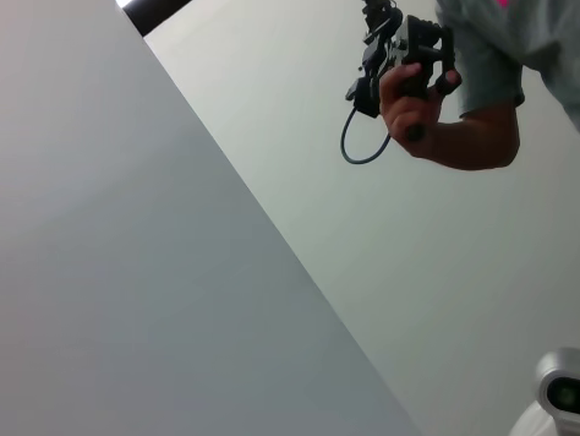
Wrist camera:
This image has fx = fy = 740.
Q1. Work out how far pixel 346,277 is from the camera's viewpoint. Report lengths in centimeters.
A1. 221.3 cm

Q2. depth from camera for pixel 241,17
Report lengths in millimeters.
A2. 2420 mm

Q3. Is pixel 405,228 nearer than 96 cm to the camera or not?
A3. nope

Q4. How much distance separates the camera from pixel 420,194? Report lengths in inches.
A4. 87.5 in

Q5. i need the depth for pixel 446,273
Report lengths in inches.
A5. 85.4 in

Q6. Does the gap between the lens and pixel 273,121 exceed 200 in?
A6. nope

